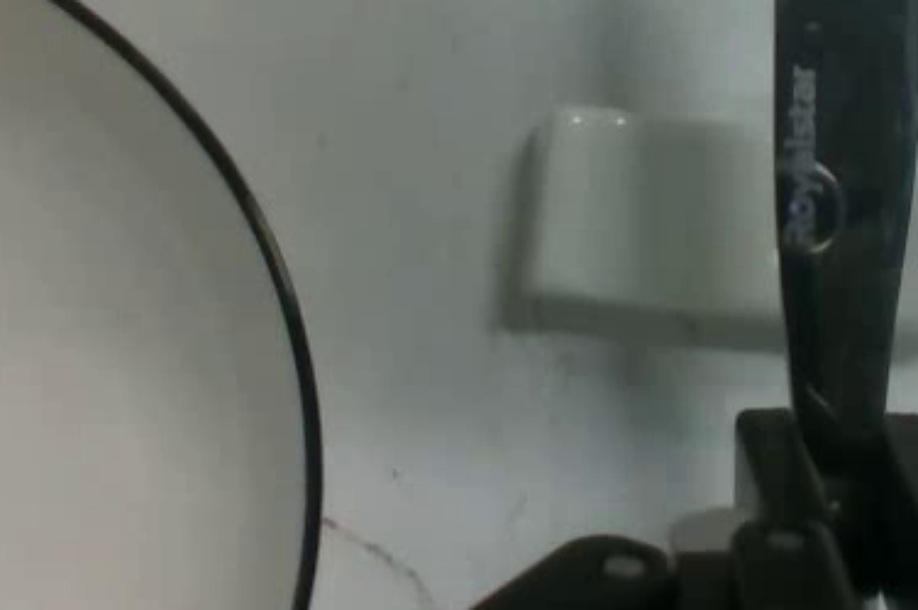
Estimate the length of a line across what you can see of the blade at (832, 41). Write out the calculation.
Physical size ≈ 1.6 cm
Endpoints: (777, 41), (916, 41)
Size in pixels = 916 - 777 = 139 px
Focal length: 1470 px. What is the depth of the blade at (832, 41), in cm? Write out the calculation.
Distance from the camera = focal length · physical size / size in pixels = 1470 · 1.6 / 139 = 16.9 cm
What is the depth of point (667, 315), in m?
0.242
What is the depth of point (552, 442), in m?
0.240
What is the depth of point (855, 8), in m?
0.172
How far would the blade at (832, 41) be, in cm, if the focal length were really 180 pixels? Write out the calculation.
Distance from the camera = focal length · physical size / size in pixels = 180 · 1.6 / 139 = 2.1 cm
